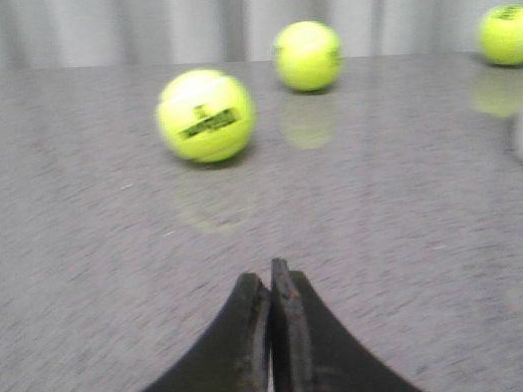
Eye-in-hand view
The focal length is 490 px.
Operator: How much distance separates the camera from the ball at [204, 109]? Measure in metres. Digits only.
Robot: 0.340
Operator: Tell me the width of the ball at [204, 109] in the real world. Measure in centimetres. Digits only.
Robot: 7.0
